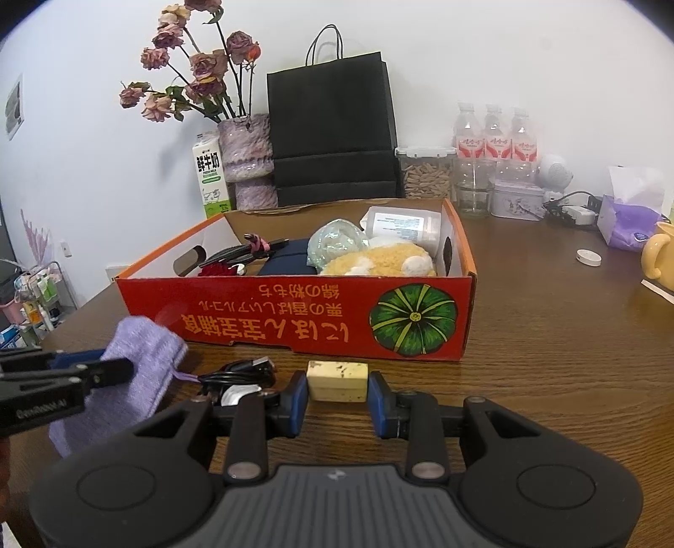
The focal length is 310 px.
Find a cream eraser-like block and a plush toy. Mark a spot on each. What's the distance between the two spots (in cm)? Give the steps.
Cream eraser-like block: at (337, 380), depth ≈ 14.2 cm
Plush toy: at (379, 259), depth ≈ 25.5 cm
Gap in the image plane ≈ 8.0 cm
Depth gap = 25.5 − 14.2 = 11.3 cm
Total distance = √(gap in the image plane² + depth gap²) = √(8.0² + 11.3²) = 13.8 cm
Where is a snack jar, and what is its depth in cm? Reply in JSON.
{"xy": [426, 173], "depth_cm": 55.0}
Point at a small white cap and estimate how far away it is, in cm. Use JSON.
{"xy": [589, 257], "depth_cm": 33.0}
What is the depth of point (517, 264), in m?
0.350
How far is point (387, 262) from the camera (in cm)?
25.3
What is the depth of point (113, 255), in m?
1.070
